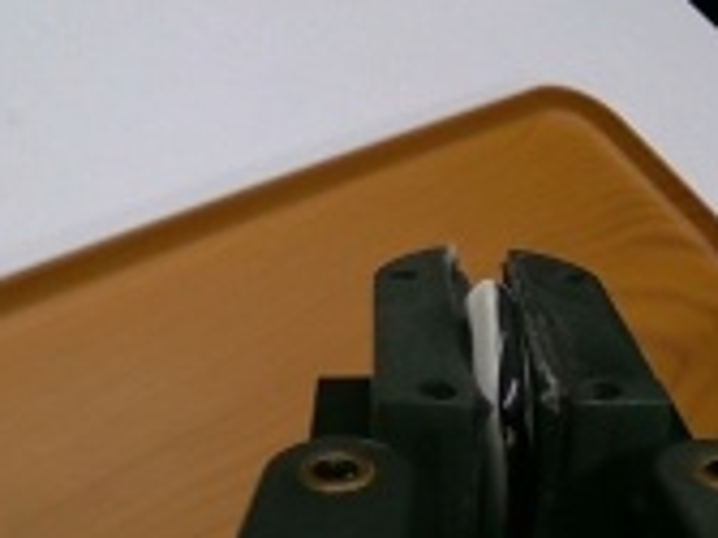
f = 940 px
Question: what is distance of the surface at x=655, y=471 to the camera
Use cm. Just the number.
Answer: 7.3

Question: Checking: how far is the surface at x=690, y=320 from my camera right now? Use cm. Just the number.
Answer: 39.9

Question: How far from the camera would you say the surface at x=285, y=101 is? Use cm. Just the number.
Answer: 39.9

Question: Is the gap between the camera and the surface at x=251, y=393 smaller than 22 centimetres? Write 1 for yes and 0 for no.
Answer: 0

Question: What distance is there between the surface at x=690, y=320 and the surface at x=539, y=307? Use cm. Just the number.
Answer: 32.6

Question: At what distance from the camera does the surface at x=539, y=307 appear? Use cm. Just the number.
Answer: 9.9

